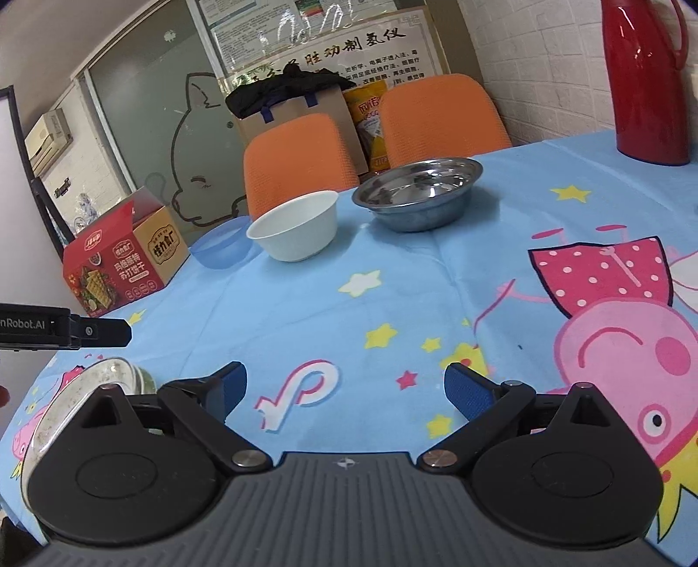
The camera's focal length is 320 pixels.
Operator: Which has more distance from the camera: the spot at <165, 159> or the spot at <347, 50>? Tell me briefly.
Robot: The spot at <165, 159>, I'd say.
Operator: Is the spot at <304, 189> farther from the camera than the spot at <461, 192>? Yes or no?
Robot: yes
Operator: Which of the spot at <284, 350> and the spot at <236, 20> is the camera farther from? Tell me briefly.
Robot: Farther: the spot at <236, 20>
